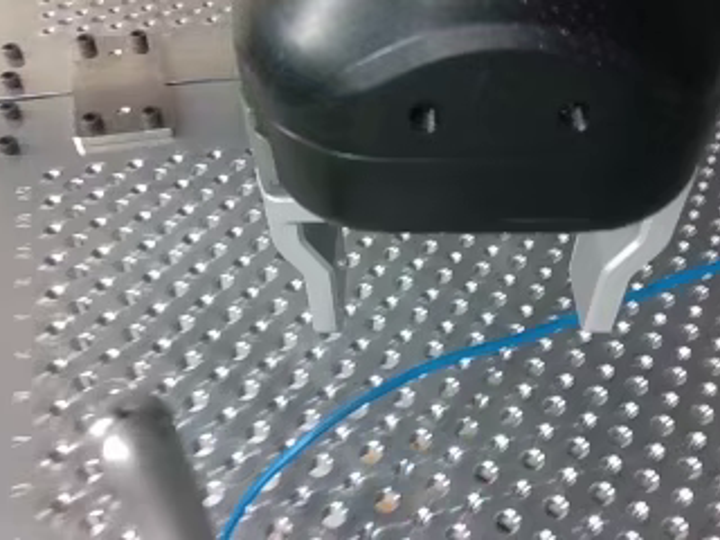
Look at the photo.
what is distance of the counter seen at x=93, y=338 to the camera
About 29.4cm.

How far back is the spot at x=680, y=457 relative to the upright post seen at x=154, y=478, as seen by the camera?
About 16.6cm.

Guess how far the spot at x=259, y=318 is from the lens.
About 30.4cm.

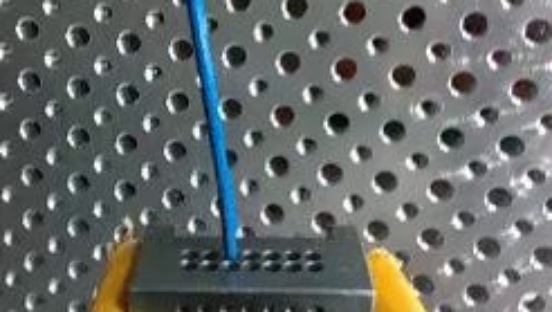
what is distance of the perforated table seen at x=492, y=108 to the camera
About 24.0cm.

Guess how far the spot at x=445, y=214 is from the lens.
About 25.3cm.

